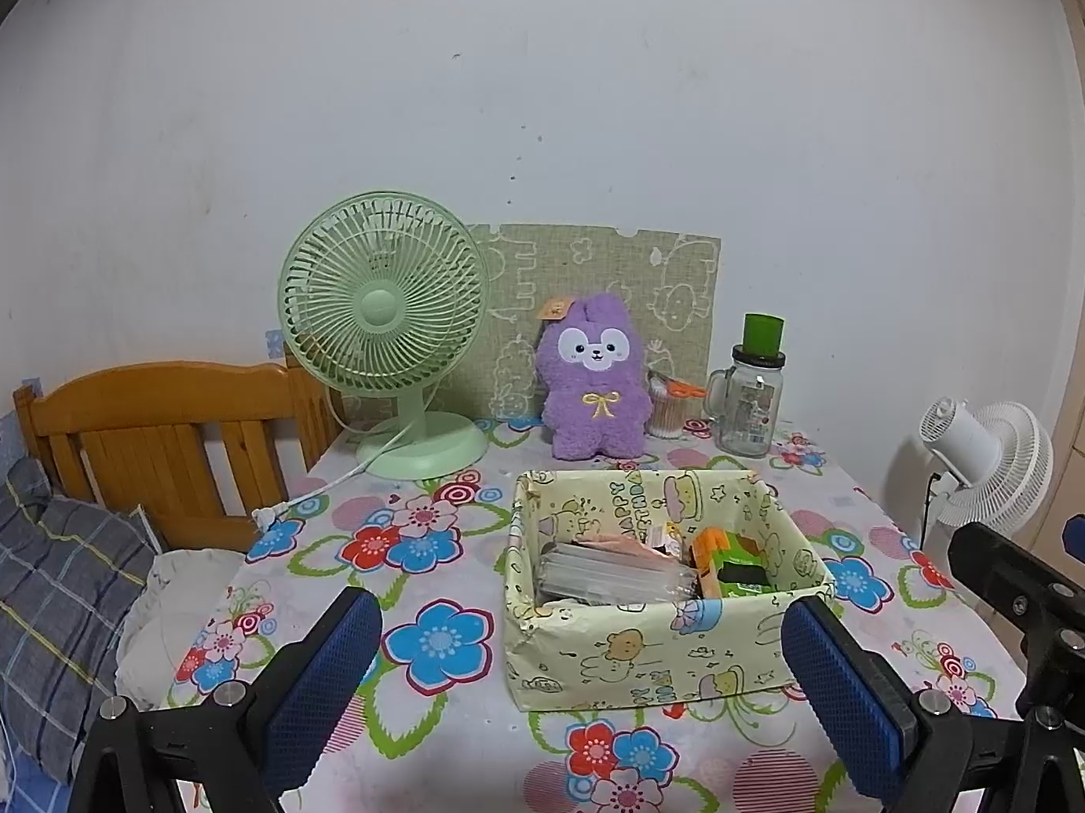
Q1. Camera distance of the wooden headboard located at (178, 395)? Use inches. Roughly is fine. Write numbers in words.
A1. Twenty-three inches.

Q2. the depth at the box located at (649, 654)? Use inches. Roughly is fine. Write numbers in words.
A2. Ten inches.

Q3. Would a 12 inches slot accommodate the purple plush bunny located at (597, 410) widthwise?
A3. Yes.

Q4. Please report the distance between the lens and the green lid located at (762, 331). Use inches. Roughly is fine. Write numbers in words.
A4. Twenty-two inches.

